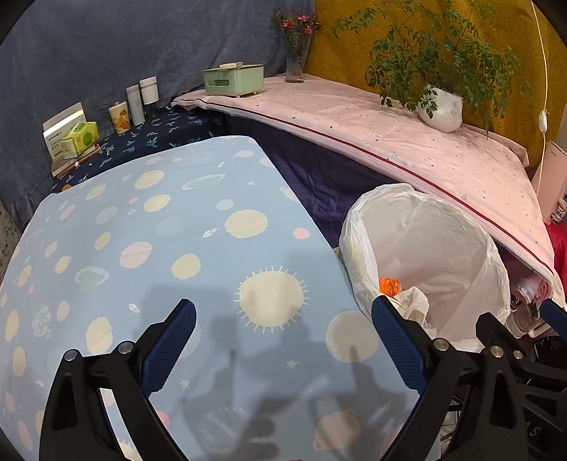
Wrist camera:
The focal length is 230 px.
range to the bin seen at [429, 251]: 34.4 centimetres
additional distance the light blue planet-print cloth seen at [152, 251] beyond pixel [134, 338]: 7.9 centimetres
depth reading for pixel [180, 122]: 72.4 centimetres
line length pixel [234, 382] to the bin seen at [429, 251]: 36.7 centimetres
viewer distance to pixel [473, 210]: 27.4 centimetres
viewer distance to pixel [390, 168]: 36.3 centimetres
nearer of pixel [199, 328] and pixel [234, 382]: pixel [234, 382]
